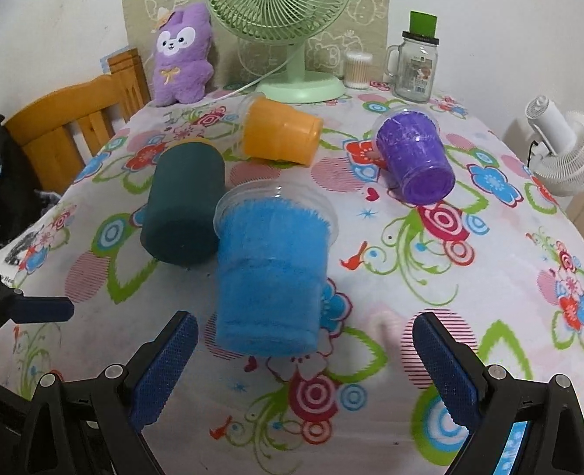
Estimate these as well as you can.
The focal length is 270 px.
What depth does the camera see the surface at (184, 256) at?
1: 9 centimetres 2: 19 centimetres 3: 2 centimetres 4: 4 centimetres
2
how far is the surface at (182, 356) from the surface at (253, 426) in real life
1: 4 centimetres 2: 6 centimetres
2
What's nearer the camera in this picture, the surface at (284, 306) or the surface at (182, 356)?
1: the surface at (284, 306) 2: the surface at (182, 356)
2
